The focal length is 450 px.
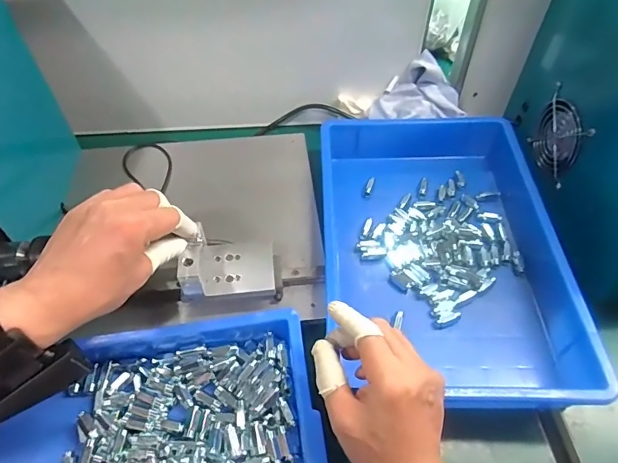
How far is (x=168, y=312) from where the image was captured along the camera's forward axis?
1.510 feet

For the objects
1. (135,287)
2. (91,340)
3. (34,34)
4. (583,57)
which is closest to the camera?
(135,287)

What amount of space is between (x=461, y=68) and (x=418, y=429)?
51.0cm

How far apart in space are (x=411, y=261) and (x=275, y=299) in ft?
0.541

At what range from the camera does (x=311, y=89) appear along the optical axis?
62.9cm

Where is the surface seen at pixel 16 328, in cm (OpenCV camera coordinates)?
(-19.6, 6.5, 30.1)

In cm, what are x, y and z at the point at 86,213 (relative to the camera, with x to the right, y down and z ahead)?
(-17.1, -1.4, 34.7)

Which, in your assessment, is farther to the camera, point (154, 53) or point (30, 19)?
point (154, 53)

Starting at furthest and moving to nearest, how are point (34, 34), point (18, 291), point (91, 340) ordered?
point (34, 34), point (91, 340), point (18, 291)

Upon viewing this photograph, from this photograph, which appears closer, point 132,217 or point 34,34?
point 132,217

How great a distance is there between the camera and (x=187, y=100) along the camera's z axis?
0.629 m

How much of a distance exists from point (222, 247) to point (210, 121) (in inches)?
10.04

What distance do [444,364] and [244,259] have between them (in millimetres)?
229

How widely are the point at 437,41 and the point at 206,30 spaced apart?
0.405m

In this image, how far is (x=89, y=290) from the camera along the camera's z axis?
1.073ft

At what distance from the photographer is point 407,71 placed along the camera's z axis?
618 millimetres

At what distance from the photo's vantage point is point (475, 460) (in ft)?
1.346

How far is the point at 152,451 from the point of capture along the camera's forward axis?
1.274 ft

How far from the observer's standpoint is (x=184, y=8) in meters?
0.554

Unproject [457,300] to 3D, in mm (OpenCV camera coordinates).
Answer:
(161, 75, 491)

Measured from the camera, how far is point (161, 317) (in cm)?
45.8

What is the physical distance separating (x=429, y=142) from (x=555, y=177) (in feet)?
0.531
